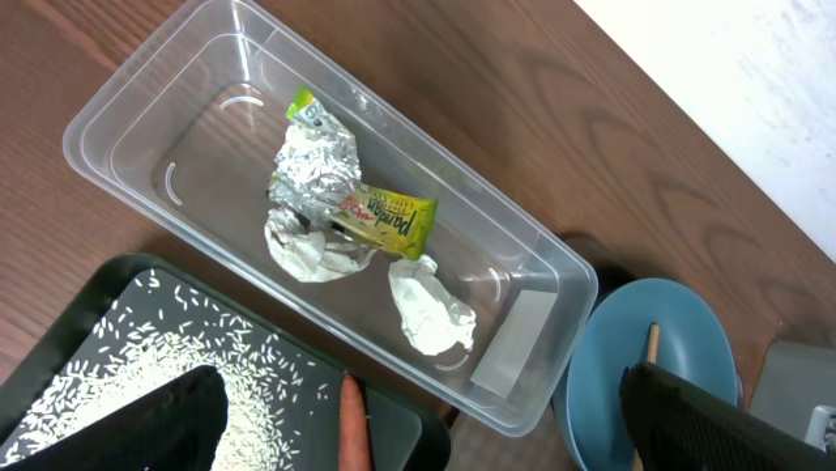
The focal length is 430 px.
The direction from the yellow-green wrapper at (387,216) to the blue plate at (648,301) in the image: down or up?
Options: down | up
down
I need to know whether the yellow-green wrapper is narrow enough for fingers that open to 100 mm. Is it?
Options: Yes | No
Yes
The yellow-green wrapper is the destination. Which way should the blue plate at (648,301) be pushed: left or right?
Options: left | right
left
